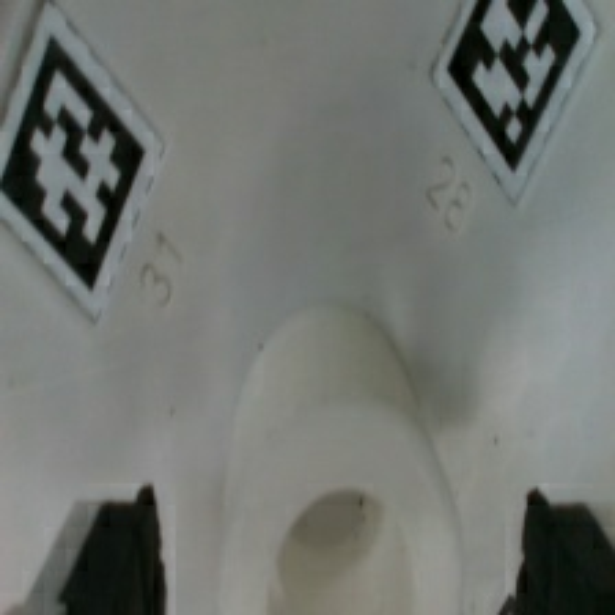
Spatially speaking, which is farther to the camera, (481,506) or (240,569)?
(481,506)

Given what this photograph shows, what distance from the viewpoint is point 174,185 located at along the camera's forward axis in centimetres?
9.0

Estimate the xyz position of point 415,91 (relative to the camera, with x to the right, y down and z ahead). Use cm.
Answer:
(2.2, -2.5, 9.2)

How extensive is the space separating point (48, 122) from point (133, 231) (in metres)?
0.019

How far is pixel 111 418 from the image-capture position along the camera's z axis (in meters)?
0.097

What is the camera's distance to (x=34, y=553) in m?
0.100

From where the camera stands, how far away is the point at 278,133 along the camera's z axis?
9.0 centimetres

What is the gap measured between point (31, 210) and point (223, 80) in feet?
0.136

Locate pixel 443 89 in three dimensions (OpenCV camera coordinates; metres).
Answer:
(0.028, -0.026, 0.093)

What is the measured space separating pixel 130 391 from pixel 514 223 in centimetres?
8.9

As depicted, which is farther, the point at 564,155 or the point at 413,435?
the point at 564,155

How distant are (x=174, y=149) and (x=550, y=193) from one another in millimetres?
83

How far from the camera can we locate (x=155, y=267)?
3.63 inches

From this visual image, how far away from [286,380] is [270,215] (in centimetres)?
2.2

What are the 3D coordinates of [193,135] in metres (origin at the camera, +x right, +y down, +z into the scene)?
(-0.024, -0.019, 0.089)

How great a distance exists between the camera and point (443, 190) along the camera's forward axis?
0.315 feet

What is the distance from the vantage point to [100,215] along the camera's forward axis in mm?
89

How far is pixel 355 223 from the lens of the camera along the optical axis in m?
0.095

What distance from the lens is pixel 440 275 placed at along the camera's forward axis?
0.099 meters

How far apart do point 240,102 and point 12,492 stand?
71 mm
